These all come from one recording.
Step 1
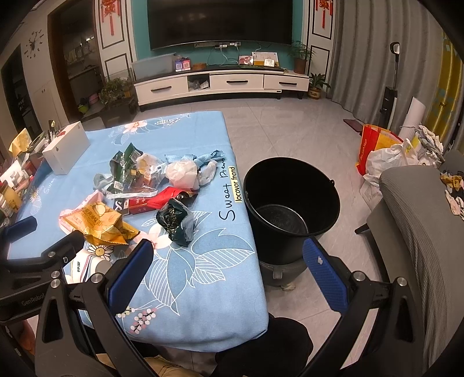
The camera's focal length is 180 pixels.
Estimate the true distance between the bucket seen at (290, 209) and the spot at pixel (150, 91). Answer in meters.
1.857 m
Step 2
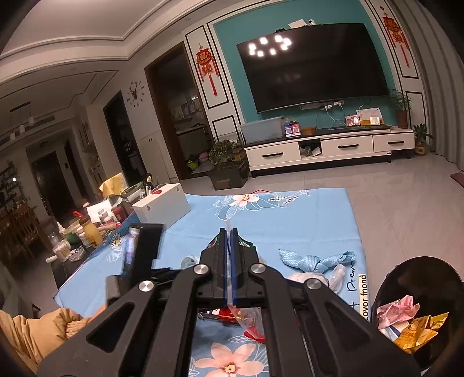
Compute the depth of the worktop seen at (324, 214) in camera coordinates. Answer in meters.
0.411 m
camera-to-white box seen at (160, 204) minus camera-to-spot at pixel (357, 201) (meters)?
-0.461 m
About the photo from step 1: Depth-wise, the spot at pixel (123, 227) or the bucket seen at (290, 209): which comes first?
the spot at pixel (123, 227)
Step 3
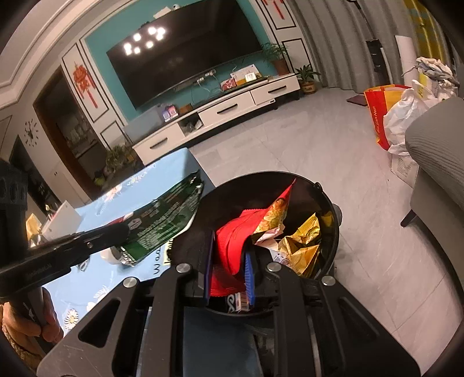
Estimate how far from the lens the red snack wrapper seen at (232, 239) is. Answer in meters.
0.099 m
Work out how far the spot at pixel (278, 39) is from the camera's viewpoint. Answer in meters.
1.568 m
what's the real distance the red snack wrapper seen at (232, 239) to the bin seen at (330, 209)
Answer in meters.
0.136 m
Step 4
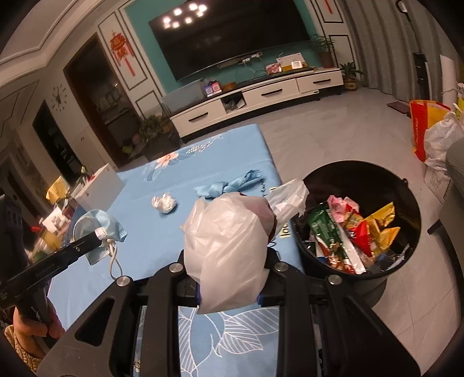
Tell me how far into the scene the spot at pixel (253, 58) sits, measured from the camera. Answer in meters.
1.617 m
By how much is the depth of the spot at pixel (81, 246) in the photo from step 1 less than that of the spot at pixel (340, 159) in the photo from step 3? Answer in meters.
0.713 m
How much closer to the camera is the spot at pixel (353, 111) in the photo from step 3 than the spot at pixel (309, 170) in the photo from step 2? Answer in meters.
0.618 m
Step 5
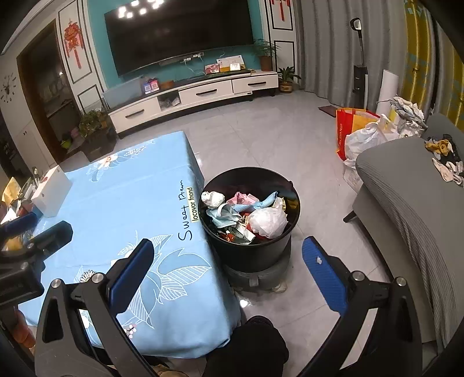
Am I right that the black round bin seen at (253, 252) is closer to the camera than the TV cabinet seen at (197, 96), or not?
yes
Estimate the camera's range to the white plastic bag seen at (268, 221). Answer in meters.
0.331 m
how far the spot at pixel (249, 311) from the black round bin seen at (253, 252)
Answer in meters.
0.402 m
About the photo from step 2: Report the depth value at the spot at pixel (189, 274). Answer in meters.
0.075 m
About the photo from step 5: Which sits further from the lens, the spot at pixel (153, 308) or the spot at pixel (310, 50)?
the spot at pixel (310, 50)
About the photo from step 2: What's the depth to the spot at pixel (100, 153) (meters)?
3.171 m
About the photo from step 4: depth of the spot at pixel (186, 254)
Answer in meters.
0.083 m
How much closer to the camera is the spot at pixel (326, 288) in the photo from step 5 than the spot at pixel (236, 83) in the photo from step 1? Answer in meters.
1.631 m
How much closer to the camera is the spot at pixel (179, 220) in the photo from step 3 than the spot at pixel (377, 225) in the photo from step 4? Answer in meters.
0.042 m
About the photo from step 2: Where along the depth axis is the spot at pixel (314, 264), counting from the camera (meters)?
0.256 m
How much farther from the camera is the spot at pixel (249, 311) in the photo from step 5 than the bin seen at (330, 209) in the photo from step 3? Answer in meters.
0.366 m
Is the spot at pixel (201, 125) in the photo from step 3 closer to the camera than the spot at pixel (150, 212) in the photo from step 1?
no
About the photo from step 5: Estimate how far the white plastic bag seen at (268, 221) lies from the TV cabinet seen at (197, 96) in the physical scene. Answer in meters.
1.821 m
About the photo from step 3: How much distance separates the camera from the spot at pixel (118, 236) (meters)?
0.131 m
